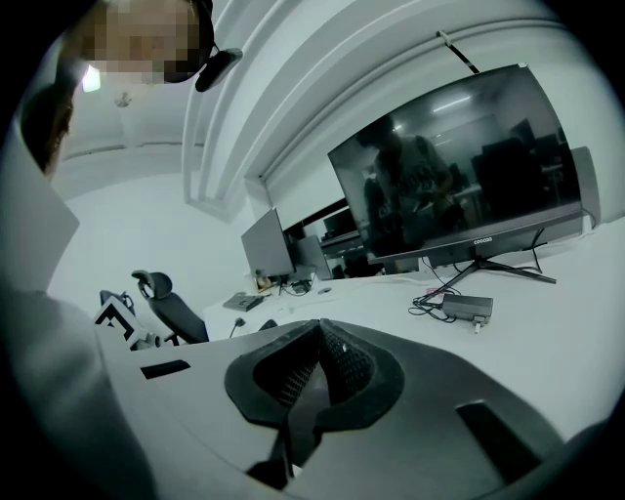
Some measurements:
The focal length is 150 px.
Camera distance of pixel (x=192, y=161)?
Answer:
Around 60.4 inches.
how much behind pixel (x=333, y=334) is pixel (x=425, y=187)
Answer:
Pixel (x=425, y=187) sits 7.4 inches further back.
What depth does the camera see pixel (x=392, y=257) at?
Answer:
14.8 inches, roughly.
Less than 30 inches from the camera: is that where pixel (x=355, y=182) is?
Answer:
yes
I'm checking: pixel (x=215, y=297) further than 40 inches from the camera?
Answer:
yes
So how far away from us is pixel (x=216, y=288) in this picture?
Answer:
Maybe 60.3 inches.
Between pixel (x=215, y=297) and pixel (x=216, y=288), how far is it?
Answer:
Estimated: 4.2 inches.
